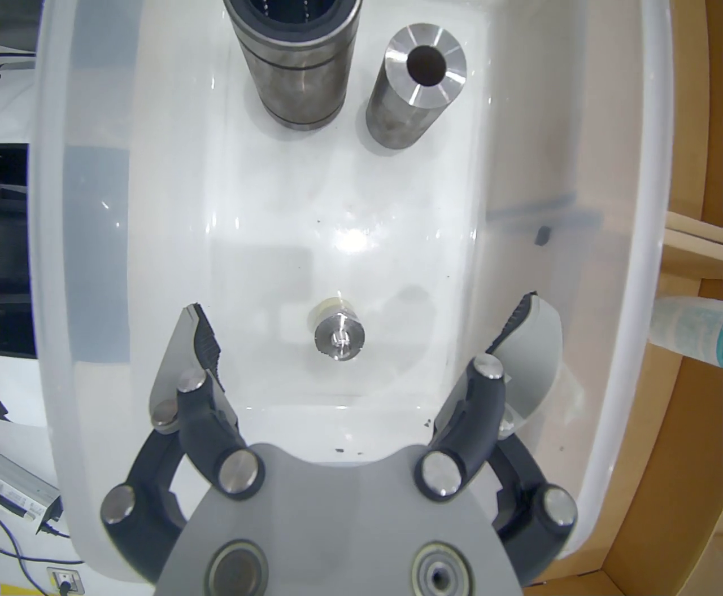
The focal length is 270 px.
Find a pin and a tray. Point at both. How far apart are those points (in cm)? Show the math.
Pin: pixel (339, 337), depth ≈ 13.0 cm
Tray: pixel (622, 282), depth ≈ 9.1 cm
Difference in the image plane ≈ 10.8 cm
Depth difference = 13.0 - 9.1 = 3.9 cm
Distance = √(difference in the image plane² + depth difference²) = √(10.8² + 3.9²) = 11.5 cm
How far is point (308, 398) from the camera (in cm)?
18.5
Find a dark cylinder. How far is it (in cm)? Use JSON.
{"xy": [300, 61], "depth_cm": 10.0}
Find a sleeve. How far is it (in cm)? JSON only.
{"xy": [414, 90], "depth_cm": 11.6}
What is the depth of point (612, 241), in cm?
9.5
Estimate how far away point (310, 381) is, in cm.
18.4
